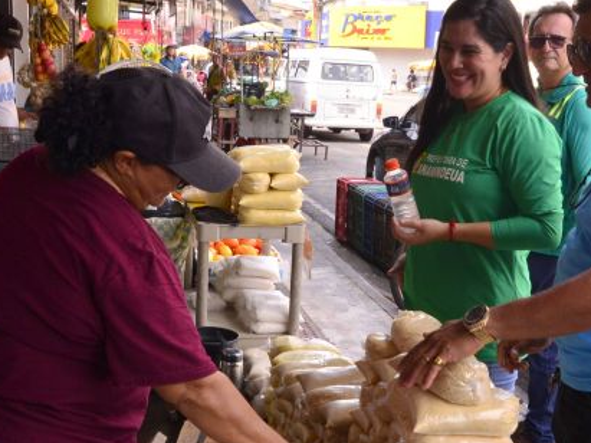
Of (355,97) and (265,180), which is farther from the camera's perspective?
(355,97)

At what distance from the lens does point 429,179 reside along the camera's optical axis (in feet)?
10.0

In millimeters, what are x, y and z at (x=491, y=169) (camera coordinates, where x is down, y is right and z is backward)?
(-174, 654, -2850)

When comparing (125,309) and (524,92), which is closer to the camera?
(125,309)

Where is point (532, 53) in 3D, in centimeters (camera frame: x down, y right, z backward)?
(-90, 128, -464)

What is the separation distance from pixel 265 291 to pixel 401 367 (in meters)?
2.78

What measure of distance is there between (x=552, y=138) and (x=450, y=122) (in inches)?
15.3

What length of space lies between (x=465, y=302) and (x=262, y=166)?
1764 millimetres

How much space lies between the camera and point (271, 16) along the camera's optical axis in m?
63.9

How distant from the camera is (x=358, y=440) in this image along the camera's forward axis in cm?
255

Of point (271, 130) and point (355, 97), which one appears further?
point (355, 97)

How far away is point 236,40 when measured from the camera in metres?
24.1

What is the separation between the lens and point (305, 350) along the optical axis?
11.9 feet

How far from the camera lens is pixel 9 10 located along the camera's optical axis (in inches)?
388

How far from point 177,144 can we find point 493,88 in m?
1.43

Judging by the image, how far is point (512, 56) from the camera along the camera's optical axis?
2896mm

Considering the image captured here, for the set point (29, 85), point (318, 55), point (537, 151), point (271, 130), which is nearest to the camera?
point (537, 151)

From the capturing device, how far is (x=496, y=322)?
78.9 inches

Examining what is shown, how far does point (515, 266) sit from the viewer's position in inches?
115

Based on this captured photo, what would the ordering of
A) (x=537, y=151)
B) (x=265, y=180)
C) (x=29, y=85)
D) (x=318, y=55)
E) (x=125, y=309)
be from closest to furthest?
(x=125, y=309) < (x=537, y=151) < (x=265, y=180) < (x=29, y=85) < (x=318, y=55)

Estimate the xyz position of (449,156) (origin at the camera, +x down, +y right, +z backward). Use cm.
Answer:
(-22, 53, -296)

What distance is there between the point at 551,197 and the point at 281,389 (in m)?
1.27

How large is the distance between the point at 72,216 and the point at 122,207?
0.10 meters
